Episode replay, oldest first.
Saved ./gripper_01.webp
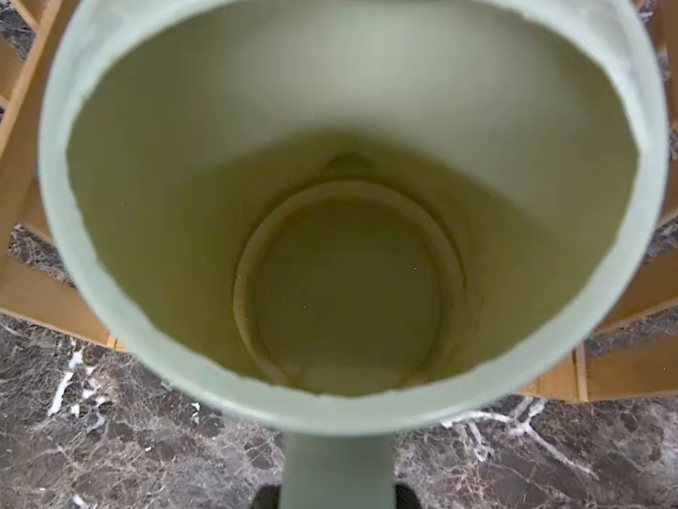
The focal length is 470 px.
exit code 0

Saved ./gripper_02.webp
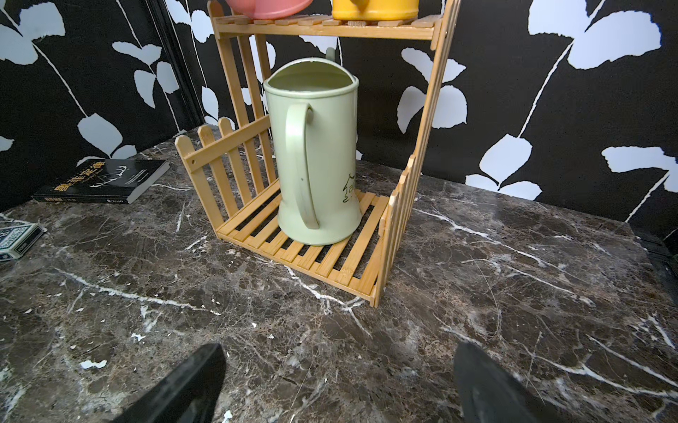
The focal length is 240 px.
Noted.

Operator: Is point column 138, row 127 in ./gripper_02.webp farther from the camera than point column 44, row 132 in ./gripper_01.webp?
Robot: Yep.
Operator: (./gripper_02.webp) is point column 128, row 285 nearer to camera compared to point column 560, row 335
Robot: Nope.
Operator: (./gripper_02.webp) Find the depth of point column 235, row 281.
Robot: 35.2 cm.
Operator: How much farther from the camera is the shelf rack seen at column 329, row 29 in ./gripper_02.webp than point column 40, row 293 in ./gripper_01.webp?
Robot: 3.4 cm.
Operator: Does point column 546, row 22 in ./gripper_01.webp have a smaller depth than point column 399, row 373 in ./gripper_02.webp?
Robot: Yep.
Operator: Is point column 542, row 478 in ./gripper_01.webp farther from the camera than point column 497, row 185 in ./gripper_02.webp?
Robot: Nope.
